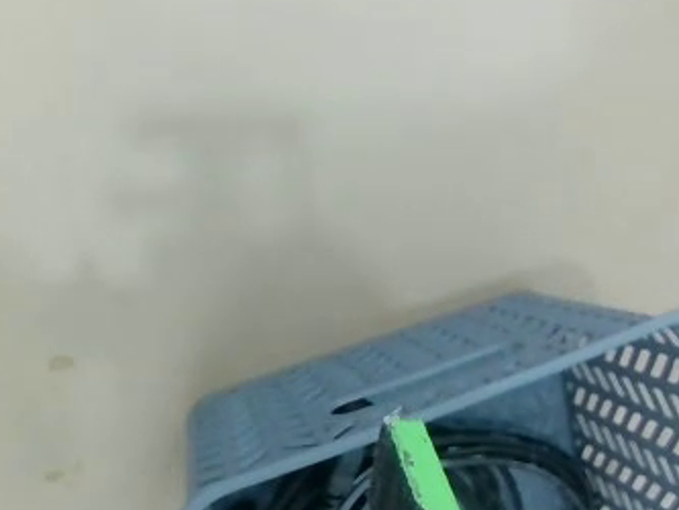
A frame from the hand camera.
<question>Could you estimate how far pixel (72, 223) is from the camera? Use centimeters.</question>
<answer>I'd estimate 32.6 cm.</answer>
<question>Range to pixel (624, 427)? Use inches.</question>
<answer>13.7 in from the camera.</answer>
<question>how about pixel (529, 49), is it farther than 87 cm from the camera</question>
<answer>No.</answer>
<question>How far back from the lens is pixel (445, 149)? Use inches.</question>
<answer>The camera is 14.4 in from pixel (445, 149).</answer>
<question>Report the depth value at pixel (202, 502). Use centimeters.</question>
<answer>It's roughly 23.3 cm from the lens.</answer>
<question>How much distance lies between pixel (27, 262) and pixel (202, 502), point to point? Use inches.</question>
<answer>About 6.1 in apart.</answer>
